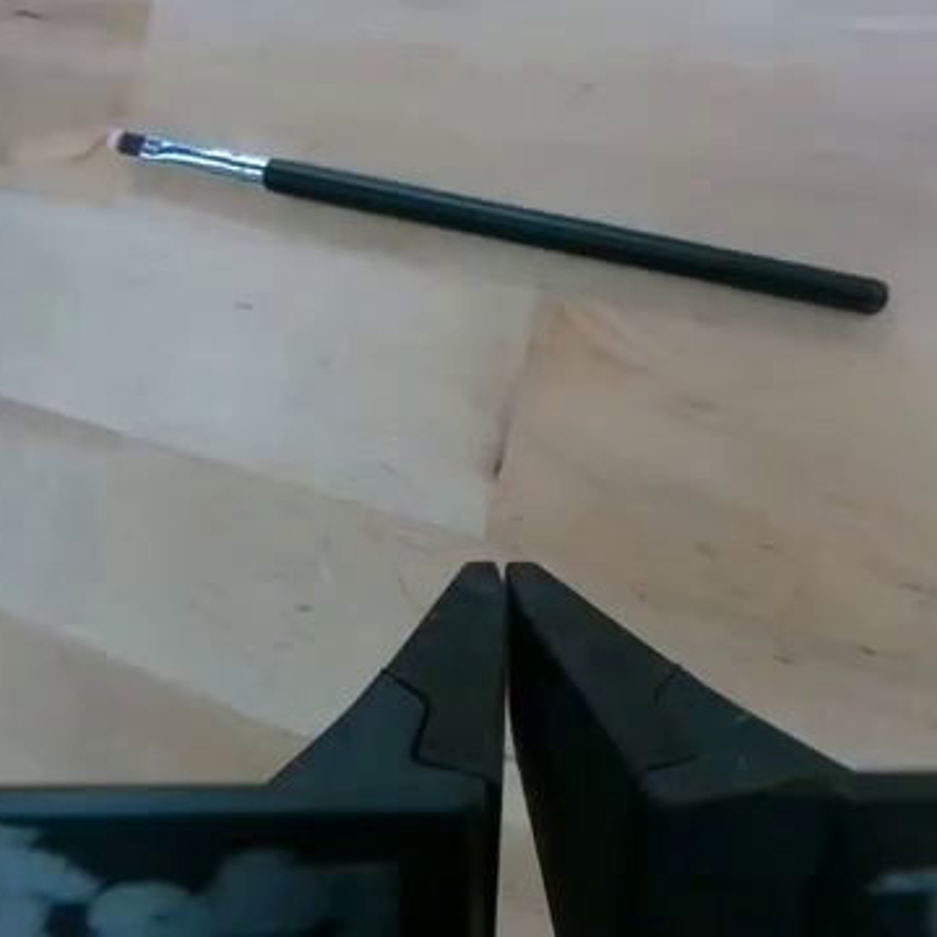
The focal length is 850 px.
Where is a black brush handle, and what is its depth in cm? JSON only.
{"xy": [350, 191], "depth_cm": 15.1}
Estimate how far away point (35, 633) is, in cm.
18.3
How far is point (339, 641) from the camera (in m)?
0.155
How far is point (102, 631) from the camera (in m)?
0.176
